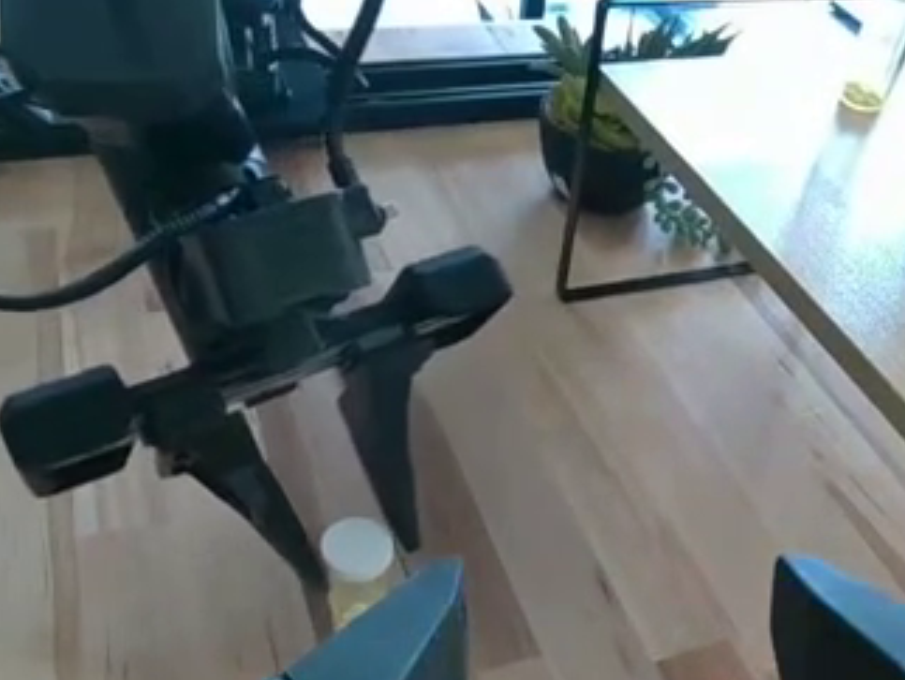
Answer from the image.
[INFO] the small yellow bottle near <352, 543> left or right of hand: left
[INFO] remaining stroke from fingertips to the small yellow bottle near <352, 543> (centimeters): 21
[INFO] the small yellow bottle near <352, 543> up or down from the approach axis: down
